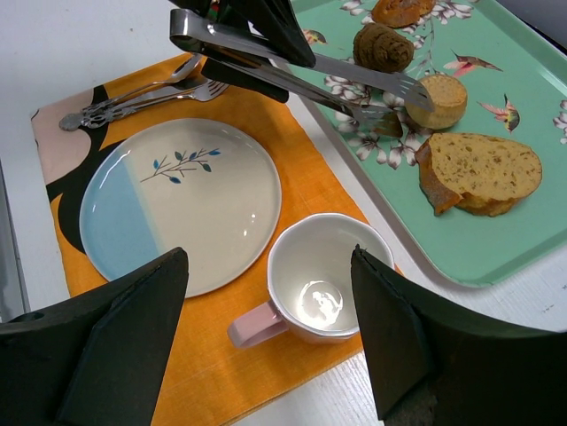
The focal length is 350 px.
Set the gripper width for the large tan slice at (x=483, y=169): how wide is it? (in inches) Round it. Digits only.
5
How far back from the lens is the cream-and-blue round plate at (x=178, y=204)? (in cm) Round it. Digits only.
36
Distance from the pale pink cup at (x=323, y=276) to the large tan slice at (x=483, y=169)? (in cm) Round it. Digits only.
20
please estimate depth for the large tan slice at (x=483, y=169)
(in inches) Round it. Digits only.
14
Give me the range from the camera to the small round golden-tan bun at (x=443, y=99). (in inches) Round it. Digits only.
15
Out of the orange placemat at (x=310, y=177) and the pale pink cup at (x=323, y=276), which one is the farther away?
orange placemat
